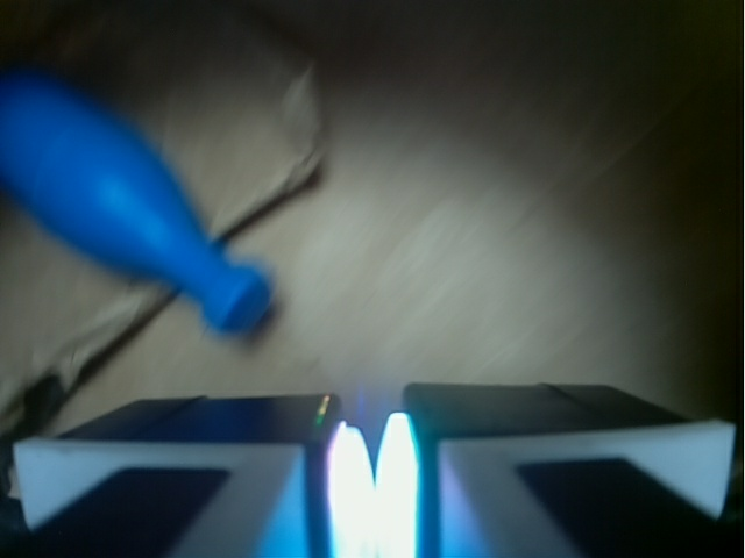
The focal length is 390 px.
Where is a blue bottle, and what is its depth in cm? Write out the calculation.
Position in the image: (76, 167)
Endpoints: (89, 254), (159, 159)
Apparent size = sqrt((159 - 89)**2 + (254 - 159)**2) = 118 px
True size ~ 2.9 cm
Depth = focal length * true size / apparent size = 390 * 2.9 / 118 = 9.6 cm
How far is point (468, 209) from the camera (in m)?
0.10
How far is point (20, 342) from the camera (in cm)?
11.0
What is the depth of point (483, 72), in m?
0.10
